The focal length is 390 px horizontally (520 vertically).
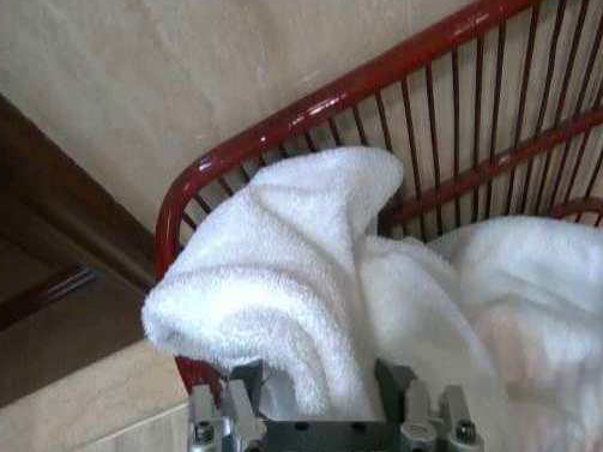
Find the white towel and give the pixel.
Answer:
(393, 305)

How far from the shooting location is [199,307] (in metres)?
0.192

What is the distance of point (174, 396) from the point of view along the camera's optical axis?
691 mm

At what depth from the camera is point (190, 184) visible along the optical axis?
26.8cm

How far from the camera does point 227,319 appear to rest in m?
0.187

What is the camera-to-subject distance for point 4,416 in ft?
2.557

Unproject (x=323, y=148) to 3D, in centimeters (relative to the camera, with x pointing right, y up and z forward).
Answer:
(1.6, 4.3, 29.1)

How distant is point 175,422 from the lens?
67.7 cm

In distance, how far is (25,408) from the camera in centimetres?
76.8

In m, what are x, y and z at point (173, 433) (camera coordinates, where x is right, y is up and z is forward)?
(-0.227, -0.275, 0.670)

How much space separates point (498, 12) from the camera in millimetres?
239
